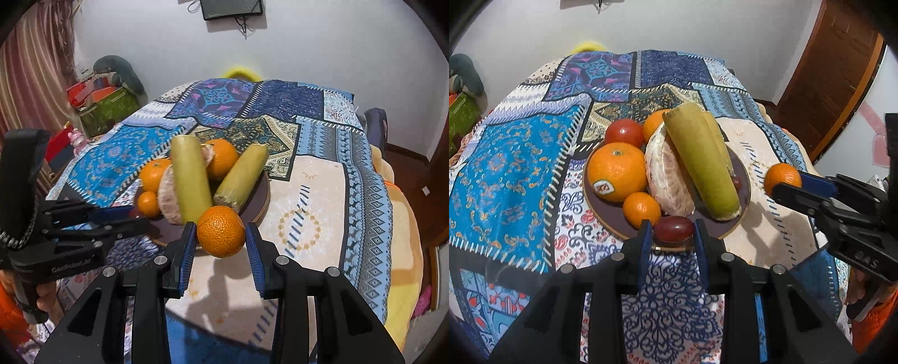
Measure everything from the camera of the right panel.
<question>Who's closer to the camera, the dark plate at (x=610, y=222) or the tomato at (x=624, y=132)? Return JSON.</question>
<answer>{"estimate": "dark plate"}</answer>
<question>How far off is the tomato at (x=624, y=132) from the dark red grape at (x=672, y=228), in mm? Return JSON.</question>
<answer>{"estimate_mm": 122}</answer>
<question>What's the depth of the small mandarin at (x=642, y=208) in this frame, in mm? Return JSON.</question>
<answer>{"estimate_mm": 133}</answer>
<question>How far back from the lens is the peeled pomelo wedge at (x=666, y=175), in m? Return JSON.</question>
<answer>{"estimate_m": 0.143}</answer>
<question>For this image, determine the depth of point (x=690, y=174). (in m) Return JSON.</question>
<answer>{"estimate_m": 0.147}</answer>
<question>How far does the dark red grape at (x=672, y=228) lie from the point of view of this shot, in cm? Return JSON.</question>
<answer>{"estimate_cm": 11.3}</answer>
